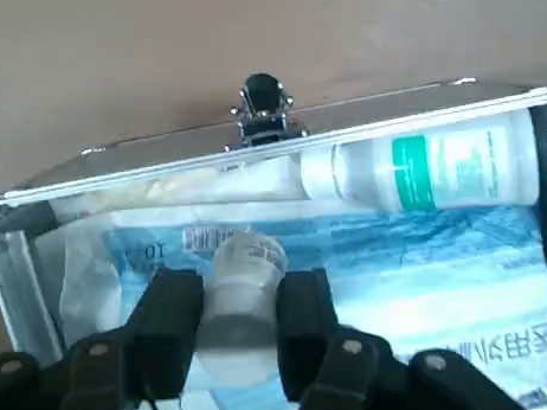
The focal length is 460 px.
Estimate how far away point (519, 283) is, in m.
0.194
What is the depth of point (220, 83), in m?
0.292
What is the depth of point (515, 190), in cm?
18.9
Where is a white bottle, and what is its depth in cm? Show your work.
Location: (477, 161)
Edge pixels: (306, 193), (536, 155)
Size in pixels = √((536 − 306)² + (193 − 155)²) = 233 px
Physical size ≈ 9.7 cm
Depth = focal length × physical size / size in pixels = 460 × 9.7 / 233 = 19.2 cm
